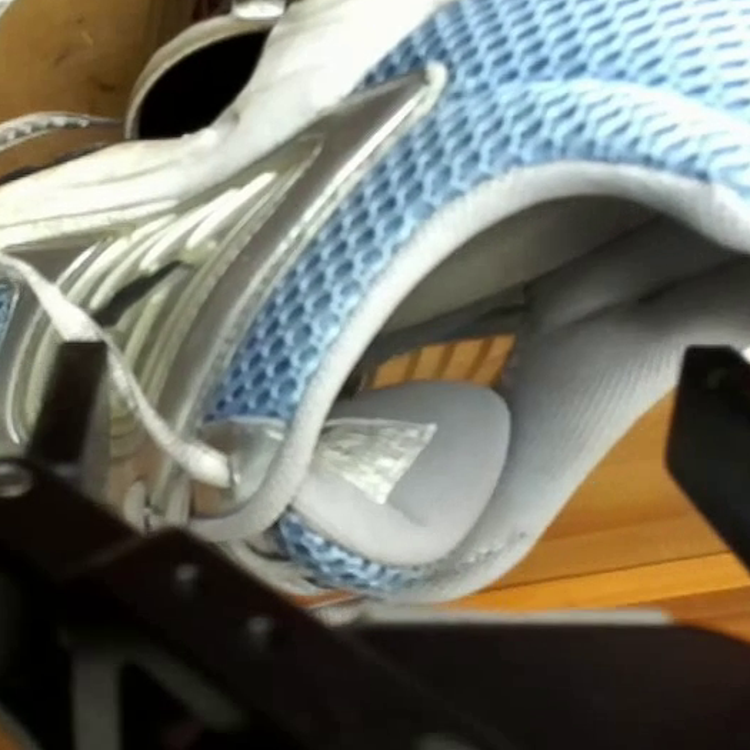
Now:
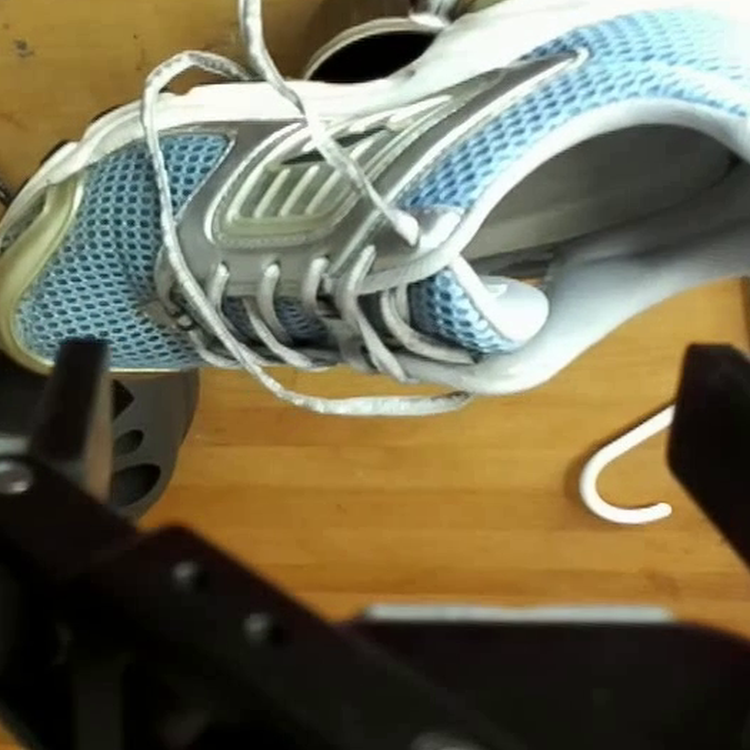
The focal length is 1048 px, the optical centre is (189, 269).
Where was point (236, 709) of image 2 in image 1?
on the gripper
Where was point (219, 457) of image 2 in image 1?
hidden
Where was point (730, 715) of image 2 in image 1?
on the gripper
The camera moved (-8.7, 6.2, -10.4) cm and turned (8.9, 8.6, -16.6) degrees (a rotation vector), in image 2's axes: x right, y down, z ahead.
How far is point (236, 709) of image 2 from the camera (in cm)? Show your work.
Match in image 1: it moves with the camera, so can't triangulate
Depth by eye ≈ 7.8 cm
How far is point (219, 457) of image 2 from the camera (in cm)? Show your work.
Match in image 1: hidden, so can't triangulate
Depth by eye ≈ 58.8 cm
